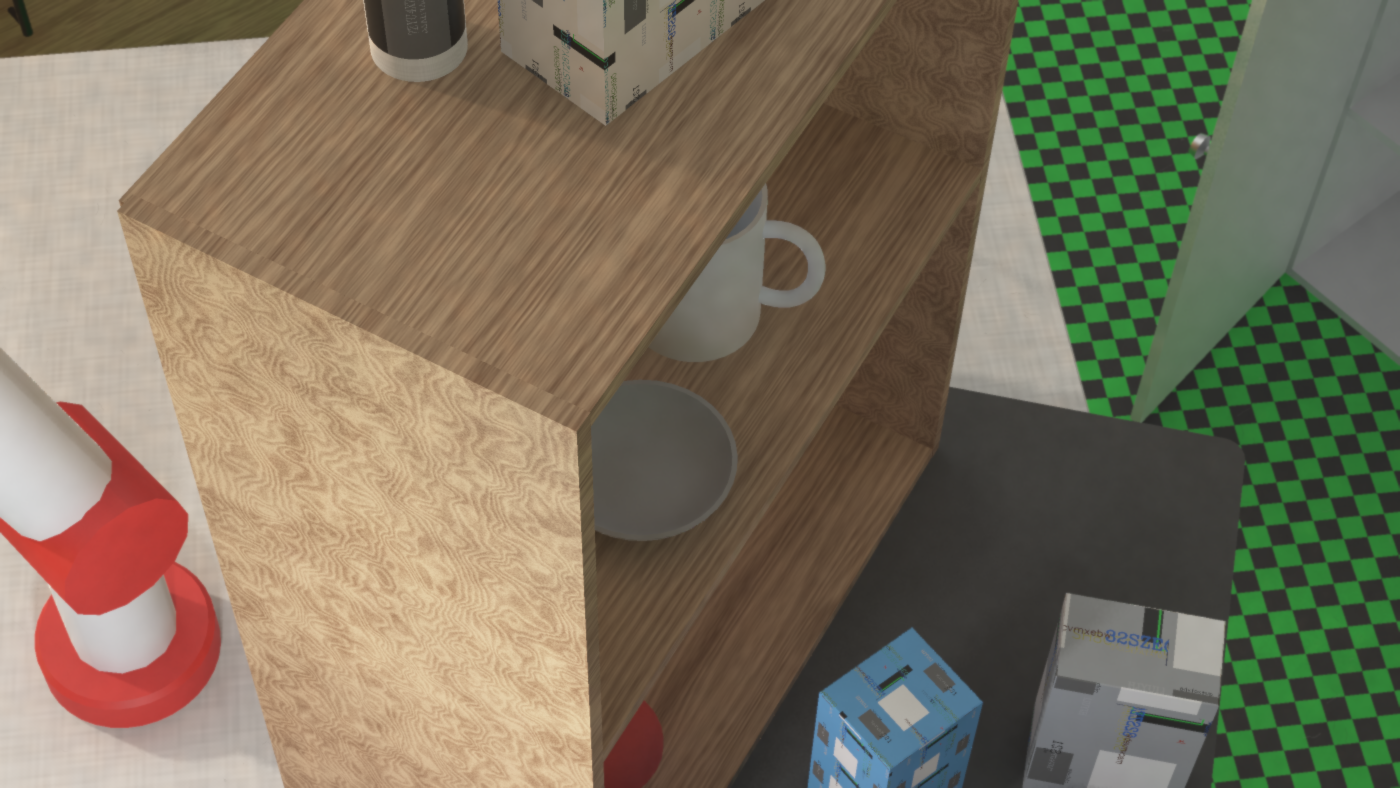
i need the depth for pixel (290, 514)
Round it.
Approx. 1.2 metres.
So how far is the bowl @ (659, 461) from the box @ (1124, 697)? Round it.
Approx. 0.3 metres.
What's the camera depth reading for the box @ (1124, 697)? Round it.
Approx. 1.5 metres.
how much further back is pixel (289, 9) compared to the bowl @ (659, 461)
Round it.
Approx. 1.3 metres.
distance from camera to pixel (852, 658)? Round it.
Approx. 1.6 metres.
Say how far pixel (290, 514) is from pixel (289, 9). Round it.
Approx. 1.6 metres.
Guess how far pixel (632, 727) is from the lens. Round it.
Approx. 1.5 metres.
